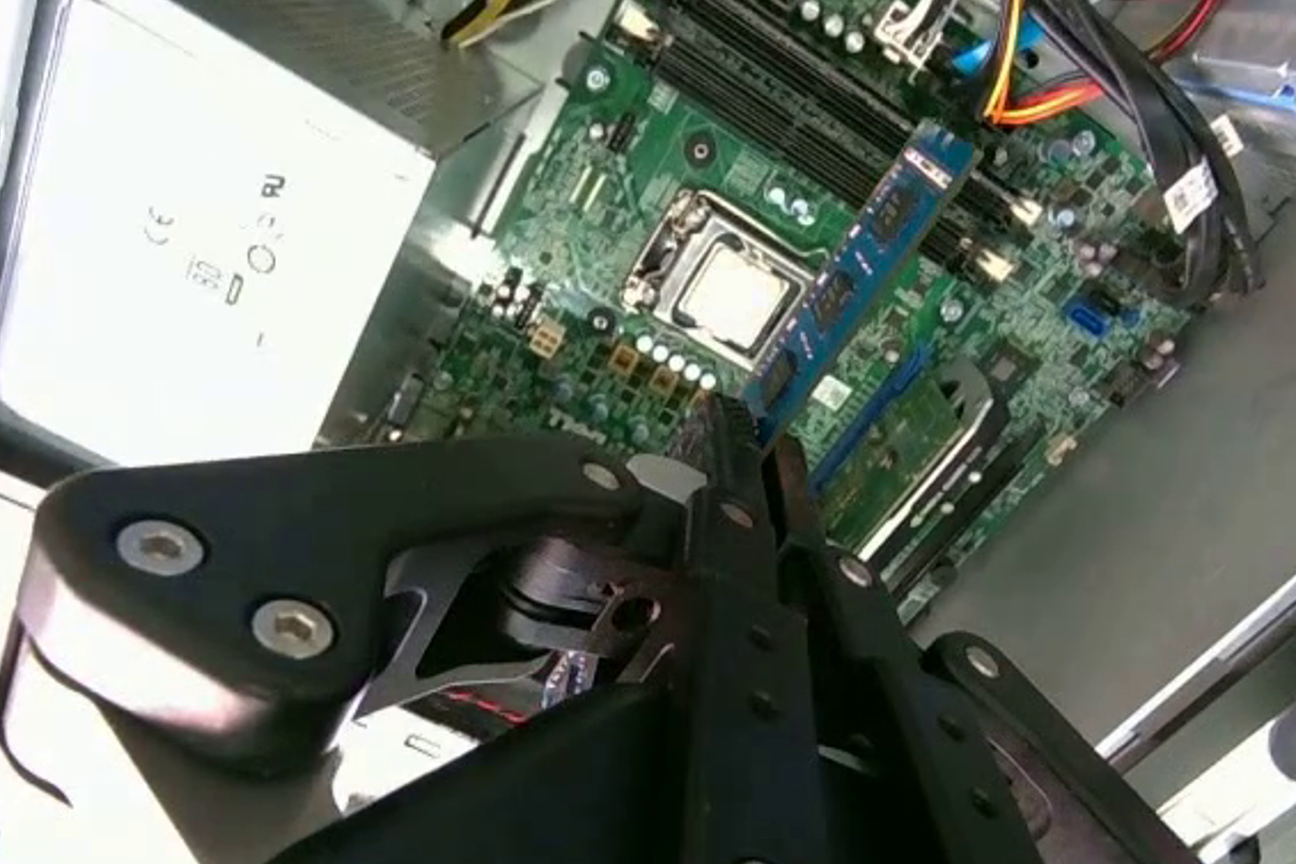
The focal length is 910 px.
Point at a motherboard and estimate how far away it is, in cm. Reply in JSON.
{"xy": [737, 115], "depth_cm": 31.6}
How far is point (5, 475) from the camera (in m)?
0.229
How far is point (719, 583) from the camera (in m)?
0.103
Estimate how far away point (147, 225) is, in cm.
20.4
